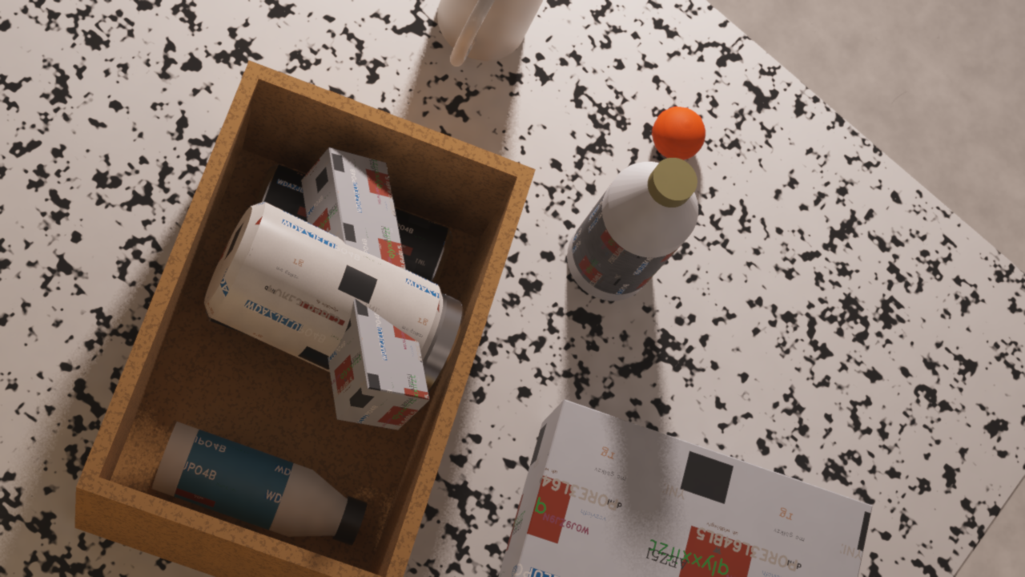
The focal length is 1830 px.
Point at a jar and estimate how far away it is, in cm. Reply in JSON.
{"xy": [317, 289], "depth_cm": 112.1}
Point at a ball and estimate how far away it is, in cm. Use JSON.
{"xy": [678, 133], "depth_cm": 133.6}
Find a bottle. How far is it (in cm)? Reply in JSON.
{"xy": [634, 228], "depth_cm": 121.4}
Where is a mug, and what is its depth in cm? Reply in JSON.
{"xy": [484, 26], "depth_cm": 131.2}
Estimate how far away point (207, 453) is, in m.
1.17
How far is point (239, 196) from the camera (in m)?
1.28
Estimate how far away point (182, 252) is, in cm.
113.4
